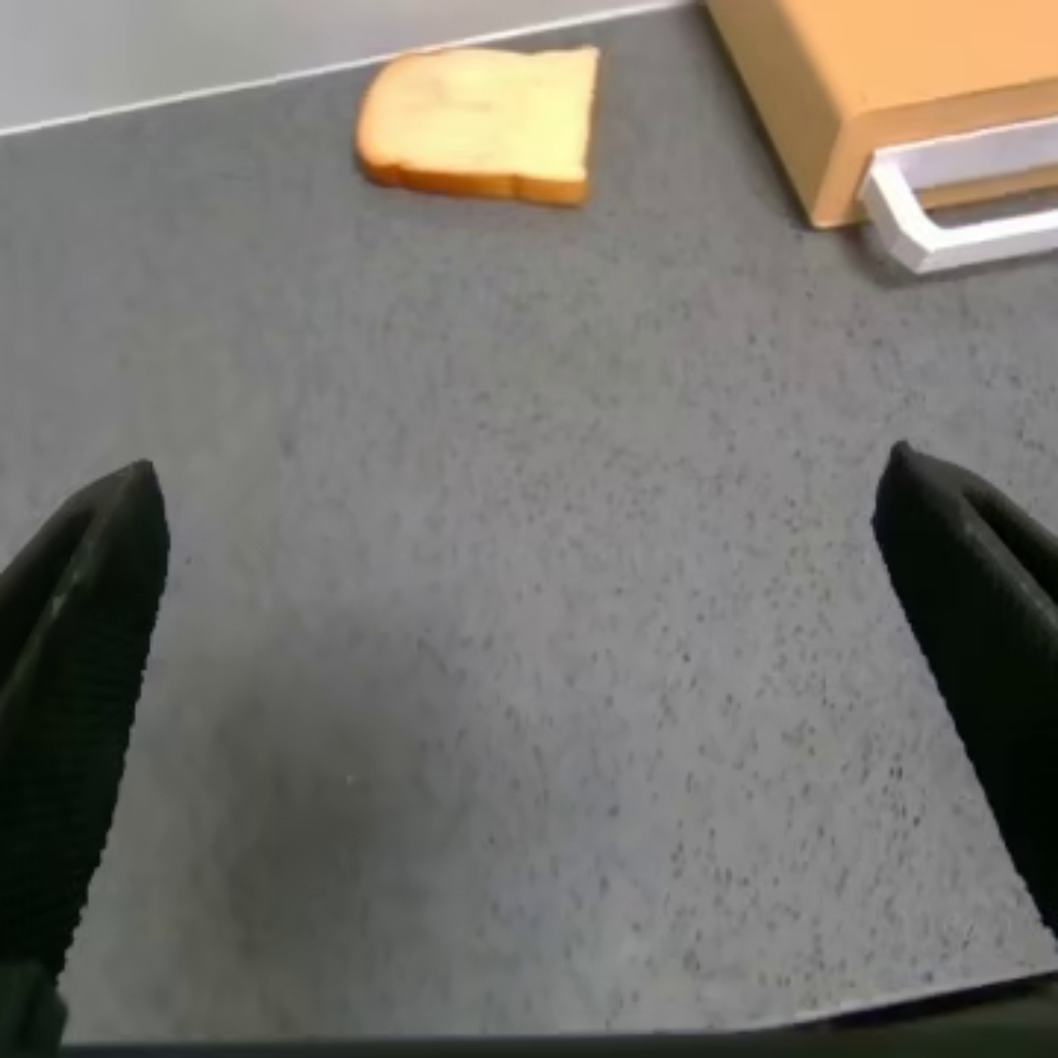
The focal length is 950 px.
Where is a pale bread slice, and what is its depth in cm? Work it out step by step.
Pixel: (474, 113)
Opposite edges: (361, 108), (590, 127)
Apparent span = √((590 − 361)² + (127 − 108)²) = 230 px
True span ≈ 13.0 cm
Depth = focal length × true span ÷ apparent span = 950 × 13.0 ÷ 230 = 53.7 cm
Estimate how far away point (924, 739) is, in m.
0.377
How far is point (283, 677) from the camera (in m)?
0.410
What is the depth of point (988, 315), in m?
0.466
